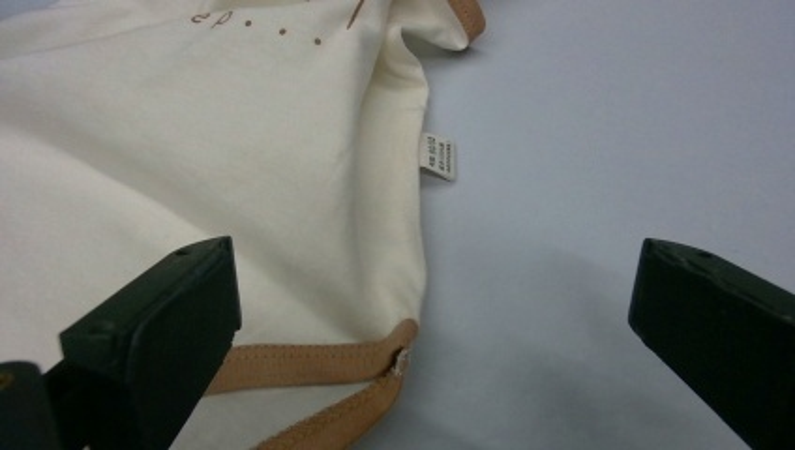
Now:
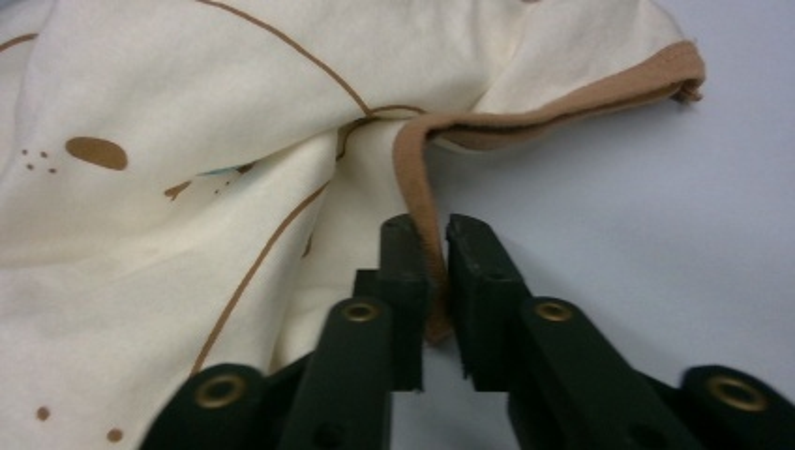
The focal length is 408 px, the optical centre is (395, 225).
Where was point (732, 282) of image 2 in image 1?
[627, 26]
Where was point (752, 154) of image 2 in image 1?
out of view
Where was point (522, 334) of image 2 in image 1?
on the gripper
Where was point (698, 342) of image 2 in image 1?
[612, 49]
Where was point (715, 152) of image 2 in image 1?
out of view
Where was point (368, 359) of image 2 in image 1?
on the gripper
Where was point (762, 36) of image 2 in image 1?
out of view
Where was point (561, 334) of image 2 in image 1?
on the gripper
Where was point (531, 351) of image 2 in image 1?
on the gripper
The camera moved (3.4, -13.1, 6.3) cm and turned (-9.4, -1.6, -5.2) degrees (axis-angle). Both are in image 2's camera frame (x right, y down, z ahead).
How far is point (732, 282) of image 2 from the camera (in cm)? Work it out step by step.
Same point in image 1: (627, 26)
Lens distortion: small
Without the rotation = (627, 26) rotated by (9.4, 1.6, 5.2) degrees = (689, -43)
Parallax in y = -43 - 282 = -325 px
Pixels from centre = -43 - 225 = -268 px
Depth = (focal length × move down - pixels from centre × move ahead) / parallax = (408 × (-13.1) - (-268) × 6.3) / (-325) = (-5344.8 - (-1688.4)) / (-325) = -3656.4 / (-325) = 11.3 cm
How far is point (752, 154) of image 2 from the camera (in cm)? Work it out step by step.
Same point in image 1: out of view, so can't triangulate
Depth ≈ 12.4 cm
